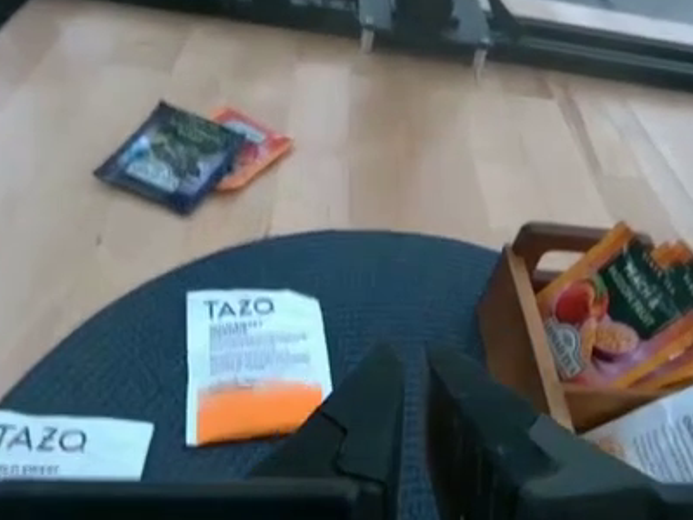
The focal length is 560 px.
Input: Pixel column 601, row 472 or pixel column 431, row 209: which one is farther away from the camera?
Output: pixel column 431, row 209
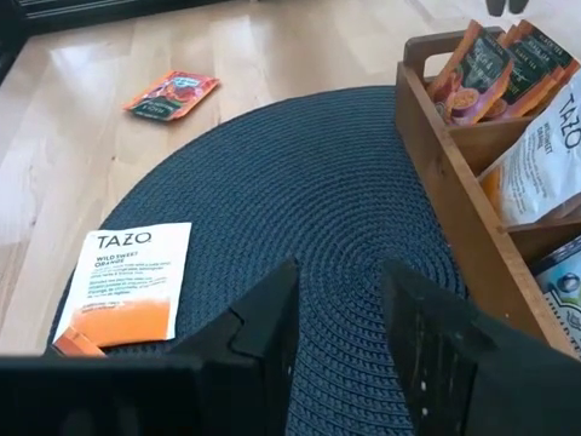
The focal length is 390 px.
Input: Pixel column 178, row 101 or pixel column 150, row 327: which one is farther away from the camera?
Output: pixel column 178, row 101
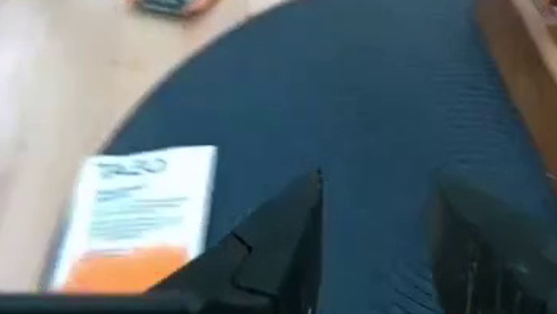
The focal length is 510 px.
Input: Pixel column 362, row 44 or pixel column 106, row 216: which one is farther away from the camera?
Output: pixel column 362, row 44
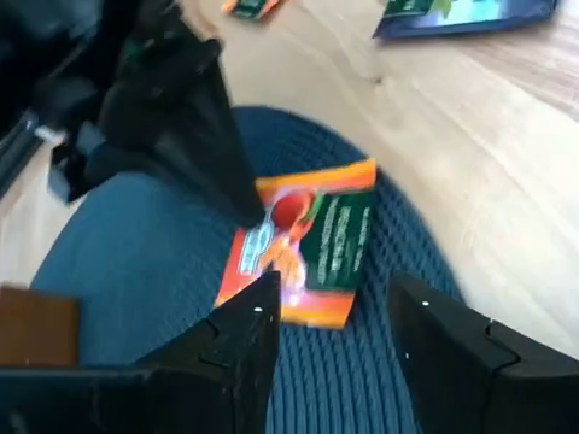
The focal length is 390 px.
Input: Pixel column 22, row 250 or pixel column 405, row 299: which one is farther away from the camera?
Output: pixel column 22, row 250
